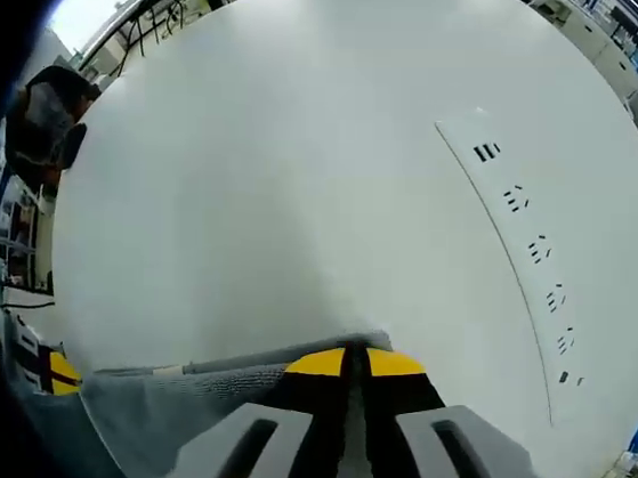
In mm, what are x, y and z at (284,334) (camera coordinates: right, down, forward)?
(-22, 57, 136)

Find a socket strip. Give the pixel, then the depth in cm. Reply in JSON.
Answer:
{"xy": [530, 250], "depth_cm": 12.2}

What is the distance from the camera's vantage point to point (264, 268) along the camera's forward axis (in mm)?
147

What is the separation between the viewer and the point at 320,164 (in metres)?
0.156

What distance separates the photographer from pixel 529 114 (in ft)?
0.465

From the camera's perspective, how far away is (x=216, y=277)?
0.151 m

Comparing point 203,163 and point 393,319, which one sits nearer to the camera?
point 393,319

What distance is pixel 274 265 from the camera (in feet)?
0.480

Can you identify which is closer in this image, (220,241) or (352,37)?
(220,241)

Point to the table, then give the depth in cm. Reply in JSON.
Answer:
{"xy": [291, 181], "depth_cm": 15.6}

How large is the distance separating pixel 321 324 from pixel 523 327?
13.9 cm

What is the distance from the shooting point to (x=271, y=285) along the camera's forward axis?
0.472 feet

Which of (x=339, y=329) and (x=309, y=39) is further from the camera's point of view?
(x=309, y=39)

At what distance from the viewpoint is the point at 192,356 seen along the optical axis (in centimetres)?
14.2

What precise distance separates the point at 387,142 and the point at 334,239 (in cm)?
7.8

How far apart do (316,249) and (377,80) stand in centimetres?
15.0

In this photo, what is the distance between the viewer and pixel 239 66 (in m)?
0.197

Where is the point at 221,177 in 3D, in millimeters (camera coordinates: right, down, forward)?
(-73, -46, 166)
